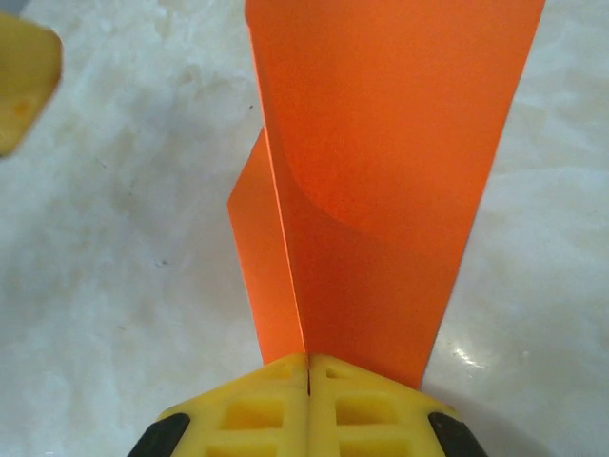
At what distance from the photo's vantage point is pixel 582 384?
0.087m

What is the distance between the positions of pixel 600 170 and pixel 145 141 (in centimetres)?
20.6

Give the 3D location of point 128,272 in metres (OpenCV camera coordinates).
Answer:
(-0.085, 0.019, 0.180)

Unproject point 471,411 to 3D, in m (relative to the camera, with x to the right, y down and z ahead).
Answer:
(0.043, 0.046, 0.096)

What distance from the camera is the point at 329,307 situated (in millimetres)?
110

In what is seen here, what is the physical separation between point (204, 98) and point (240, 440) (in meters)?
0.179

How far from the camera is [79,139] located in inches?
9.87

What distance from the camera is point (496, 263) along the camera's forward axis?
0.105m

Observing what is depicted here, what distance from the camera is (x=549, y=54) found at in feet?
0.383

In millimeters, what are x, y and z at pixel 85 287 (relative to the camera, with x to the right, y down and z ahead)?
(-114, 28, 193)

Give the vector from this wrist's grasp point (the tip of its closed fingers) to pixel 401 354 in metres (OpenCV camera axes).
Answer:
(0.027, -0.001, 0.013)

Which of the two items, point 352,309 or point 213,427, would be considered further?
point 352,309

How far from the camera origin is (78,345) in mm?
180

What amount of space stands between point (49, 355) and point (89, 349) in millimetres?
32

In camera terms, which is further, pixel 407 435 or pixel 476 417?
pixel 476 417

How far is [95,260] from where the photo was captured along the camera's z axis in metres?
0.196

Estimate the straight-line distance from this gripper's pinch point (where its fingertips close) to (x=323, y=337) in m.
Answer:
0.015

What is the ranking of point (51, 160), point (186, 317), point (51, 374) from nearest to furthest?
point (186, 317) < point (51, 374) < point (51, 160)

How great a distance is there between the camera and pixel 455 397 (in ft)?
0.324

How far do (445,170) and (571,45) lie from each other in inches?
2.13

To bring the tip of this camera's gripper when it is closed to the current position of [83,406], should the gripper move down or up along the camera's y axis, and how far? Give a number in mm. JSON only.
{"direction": "down", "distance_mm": 42}

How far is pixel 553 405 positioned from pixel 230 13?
231 millimetres

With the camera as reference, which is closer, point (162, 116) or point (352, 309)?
point (352, 309)

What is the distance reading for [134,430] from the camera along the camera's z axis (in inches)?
5.77

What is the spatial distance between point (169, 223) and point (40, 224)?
0.122 meters

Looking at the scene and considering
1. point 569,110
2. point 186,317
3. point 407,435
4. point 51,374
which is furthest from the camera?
point 51,374

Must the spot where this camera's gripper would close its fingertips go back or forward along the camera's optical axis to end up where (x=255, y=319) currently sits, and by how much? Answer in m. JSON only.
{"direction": "forward", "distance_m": 0.043}
